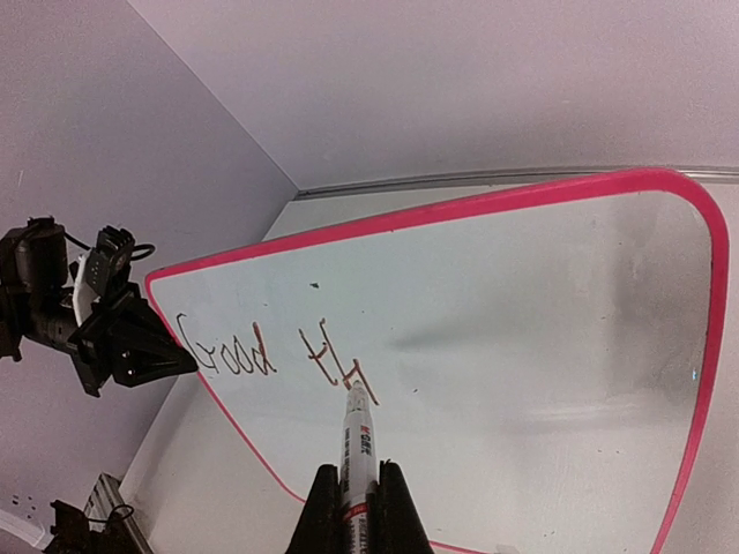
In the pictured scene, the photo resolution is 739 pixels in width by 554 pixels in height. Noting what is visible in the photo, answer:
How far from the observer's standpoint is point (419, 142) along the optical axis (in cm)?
59.7

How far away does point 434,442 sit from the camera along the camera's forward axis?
0.652 ft

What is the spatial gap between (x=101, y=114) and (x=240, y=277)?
0.60 meters

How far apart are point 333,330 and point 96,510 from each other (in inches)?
29.08

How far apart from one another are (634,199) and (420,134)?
0.53m

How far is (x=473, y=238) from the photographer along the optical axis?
129mm

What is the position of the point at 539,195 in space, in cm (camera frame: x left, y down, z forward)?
(-5.4, -2.5, 11.0)

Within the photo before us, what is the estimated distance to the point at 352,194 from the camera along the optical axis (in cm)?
74.4

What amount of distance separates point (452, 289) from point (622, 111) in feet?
1.35

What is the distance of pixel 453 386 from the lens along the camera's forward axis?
0.17 meters

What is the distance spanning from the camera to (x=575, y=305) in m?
0.12

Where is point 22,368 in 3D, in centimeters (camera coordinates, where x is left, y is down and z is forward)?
(57.7, 15.4, 49.5)

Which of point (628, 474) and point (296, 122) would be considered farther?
point (296, 122)

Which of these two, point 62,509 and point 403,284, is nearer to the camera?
point 403,284

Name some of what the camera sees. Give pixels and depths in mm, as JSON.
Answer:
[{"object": "white marker", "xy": [355, 443], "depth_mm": 105}, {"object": "lettering", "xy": [263, 351], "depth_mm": 237}]

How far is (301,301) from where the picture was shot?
0.19 meters

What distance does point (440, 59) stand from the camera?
1.476 feet

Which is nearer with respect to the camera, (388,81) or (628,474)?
(628,474)
